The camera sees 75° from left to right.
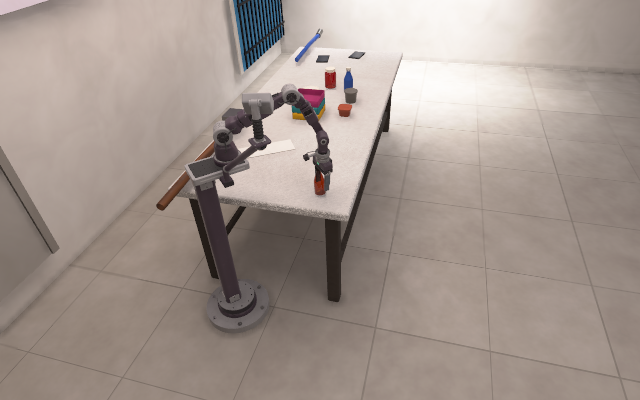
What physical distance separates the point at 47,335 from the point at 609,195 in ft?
12.78

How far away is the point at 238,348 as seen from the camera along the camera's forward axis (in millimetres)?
2234

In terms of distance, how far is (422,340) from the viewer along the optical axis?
2233mm

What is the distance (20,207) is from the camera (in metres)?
2.31

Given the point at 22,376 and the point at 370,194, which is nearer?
the point at 22,376

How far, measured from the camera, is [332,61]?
139.22 inches

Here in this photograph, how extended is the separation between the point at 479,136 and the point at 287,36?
10.517 feet

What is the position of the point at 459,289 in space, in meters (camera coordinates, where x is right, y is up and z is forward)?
(0.837, -0.537, 2.496)

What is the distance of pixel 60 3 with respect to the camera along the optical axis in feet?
8.03

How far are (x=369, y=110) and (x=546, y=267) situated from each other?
1.50 meters

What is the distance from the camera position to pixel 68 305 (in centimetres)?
250.4

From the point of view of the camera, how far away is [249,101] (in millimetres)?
1283

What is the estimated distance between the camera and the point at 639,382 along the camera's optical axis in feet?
6.60

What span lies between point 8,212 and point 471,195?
3.01 m

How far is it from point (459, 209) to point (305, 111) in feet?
5.72

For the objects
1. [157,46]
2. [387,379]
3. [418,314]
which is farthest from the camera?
[157,46]

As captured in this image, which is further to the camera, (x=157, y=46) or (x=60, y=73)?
(x=157, y=46)

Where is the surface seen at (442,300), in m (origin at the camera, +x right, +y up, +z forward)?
(0.717, -0.588, 2.437)

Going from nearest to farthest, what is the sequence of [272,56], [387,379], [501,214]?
1. [387,379]
2. [501,214]
3. [272,56]

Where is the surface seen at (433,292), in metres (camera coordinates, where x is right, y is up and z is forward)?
(0.678, -0.552, 2.485)

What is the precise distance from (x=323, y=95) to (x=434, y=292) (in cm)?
141.9

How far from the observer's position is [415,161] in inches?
142.45

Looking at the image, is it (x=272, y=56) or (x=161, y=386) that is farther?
(x=272, y=56)
